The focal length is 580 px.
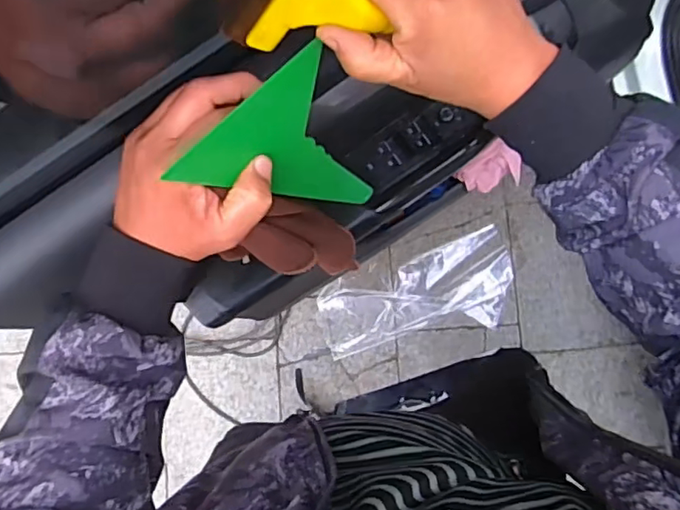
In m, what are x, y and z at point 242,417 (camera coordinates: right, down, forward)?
(-0.250, 0.416, 1.479)

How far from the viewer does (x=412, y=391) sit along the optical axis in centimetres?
145.8

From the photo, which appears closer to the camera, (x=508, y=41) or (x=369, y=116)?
(x=508, y=41)

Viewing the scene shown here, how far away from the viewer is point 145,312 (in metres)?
0.410

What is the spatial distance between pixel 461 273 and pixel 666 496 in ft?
4.010

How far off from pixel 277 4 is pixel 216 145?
9.1 centimetres

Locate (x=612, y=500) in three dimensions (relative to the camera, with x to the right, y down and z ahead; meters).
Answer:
(0.141, 0.128, 0.301)

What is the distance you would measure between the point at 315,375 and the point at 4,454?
1.135 metres

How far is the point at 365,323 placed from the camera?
1.498 meters

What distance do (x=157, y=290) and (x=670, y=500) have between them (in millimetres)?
333

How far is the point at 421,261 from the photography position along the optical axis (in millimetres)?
1511

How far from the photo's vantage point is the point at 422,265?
150.9cm

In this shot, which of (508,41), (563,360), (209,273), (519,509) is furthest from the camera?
(563,360)

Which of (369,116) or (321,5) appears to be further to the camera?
(369,116)

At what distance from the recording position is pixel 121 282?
403 millimetres

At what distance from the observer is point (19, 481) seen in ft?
1.199

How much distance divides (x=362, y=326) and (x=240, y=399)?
1.199 feet

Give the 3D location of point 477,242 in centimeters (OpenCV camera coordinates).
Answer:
(35.3, -3.1, 148.2)

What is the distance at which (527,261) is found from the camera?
1437mm

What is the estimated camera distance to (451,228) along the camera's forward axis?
1.512 m

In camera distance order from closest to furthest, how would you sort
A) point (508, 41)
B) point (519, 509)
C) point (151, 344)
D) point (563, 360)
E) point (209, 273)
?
1. point (519, 509)
2. point (508, 41)
3. point (151, 344)
4. point (209, 273)
5. point (563, 360)

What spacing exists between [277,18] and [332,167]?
164 millimetres

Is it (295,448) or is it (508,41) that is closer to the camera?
(508,41)
